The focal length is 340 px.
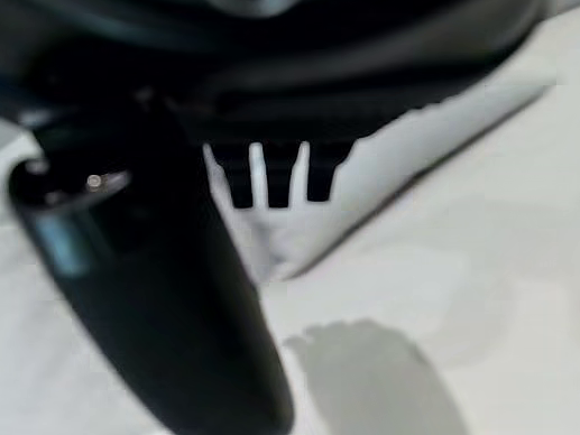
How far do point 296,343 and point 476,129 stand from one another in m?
0.301

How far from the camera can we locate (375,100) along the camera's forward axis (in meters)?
0.065

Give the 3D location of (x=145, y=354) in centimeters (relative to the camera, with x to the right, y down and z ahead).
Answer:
(-3.4, 3.2, 7.6)

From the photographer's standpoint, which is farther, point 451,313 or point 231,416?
point 451,313

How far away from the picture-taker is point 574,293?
21.1cm

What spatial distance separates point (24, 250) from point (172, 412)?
0.286 meters

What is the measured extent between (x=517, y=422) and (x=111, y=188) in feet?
0.732

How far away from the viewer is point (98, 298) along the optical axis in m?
0.069

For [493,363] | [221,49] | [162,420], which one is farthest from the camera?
[493,363]

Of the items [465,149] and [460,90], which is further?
[465,149]

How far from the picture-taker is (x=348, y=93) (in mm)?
63

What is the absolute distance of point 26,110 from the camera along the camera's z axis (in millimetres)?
57

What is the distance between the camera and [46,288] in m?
0.284

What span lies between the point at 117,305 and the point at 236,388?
0.052 metres

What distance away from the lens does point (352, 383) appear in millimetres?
246

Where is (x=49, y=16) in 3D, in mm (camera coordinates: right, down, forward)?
(-34, -29, 46)

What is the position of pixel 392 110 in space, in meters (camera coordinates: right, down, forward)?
(0.020, -0.021, 0.070)

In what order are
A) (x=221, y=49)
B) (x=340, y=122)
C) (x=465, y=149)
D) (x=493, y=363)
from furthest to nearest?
1. (x=465, y=149)
2. (x=493, y=363)
3. (x=340, y=122)
4. (x=221, y=49)

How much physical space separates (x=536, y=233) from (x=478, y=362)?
0.105m

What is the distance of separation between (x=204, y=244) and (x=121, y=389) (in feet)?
0.833

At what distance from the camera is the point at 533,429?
0.177 meters

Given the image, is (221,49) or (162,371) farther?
(162,371)

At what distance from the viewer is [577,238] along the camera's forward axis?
23.3 centimetres
